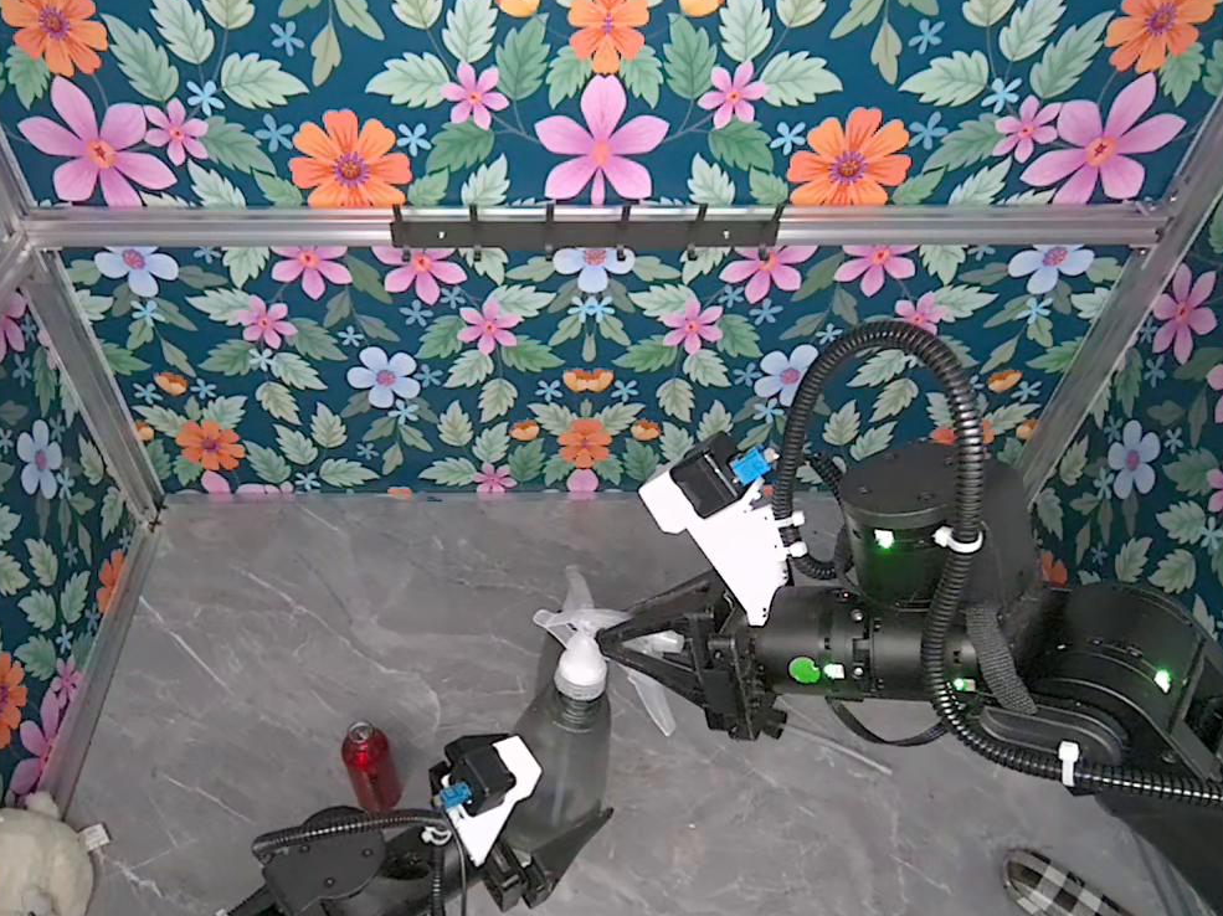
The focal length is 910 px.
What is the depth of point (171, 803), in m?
0.957
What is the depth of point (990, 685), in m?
0.415
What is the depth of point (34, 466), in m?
1.024
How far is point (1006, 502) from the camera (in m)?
0.360
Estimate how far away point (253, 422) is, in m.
1.167
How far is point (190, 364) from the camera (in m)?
1.100
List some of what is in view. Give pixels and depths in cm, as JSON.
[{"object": "small red object", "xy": [368, 751], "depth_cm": 88.0}, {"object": "striped oblong case", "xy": [1039, 884], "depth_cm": 86.1}]
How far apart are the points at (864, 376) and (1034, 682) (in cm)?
83.0
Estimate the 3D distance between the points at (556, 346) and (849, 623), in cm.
72.9
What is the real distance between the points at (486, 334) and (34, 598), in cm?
59.7
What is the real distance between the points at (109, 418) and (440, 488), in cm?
42.4
